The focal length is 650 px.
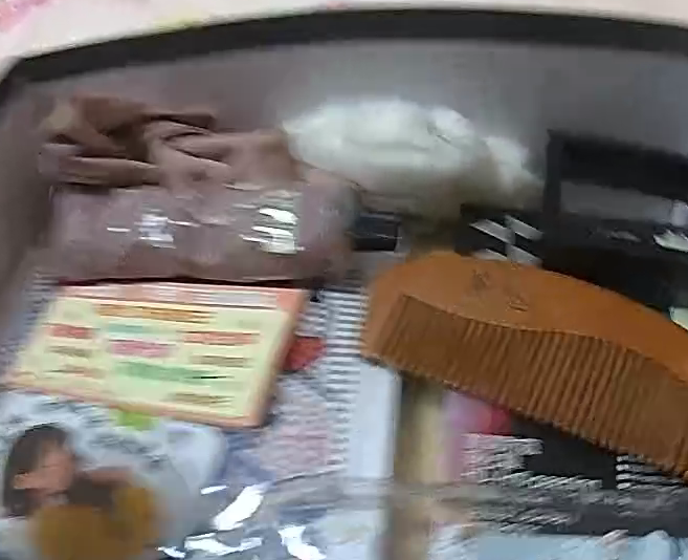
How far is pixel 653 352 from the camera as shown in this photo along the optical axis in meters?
0.17

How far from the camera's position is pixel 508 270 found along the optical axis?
0.651 feet

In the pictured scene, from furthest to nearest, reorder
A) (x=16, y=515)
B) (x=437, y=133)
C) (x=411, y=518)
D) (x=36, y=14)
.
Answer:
1. (x=36, y=14)
2. (x=437, y=133)
3. (x=16, y=515)
4. (x=411, y=518)

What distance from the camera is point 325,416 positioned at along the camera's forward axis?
186mm

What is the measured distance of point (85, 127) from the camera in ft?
0.73

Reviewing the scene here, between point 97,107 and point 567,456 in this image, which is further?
point 97,107

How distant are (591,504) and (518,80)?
0.501 feet

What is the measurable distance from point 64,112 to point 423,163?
5.12 inches

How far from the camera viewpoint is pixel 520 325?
0.19 m

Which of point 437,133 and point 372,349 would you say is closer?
point 372,349

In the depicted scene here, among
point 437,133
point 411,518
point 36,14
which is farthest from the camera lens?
point 36,14

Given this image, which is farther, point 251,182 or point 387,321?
point 251,182

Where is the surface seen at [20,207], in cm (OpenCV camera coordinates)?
(-14.1, -3.8, 26.0)

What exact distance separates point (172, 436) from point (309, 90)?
13.9cm

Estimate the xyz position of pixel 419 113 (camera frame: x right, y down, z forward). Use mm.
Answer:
(26, -60, 225)

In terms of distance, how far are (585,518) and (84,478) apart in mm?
149

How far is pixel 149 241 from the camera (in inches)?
8.71

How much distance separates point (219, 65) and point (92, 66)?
57 millimetres

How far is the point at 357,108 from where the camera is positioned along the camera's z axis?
231 mm

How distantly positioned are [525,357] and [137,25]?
0.38m

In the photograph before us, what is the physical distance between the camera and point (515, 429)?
0.17 metres

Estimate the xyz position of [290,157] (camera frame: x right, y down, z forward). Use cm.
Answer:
(-1.9, -4.5, 23.3)

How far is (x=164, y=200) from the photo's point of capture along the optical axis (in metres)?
0.23
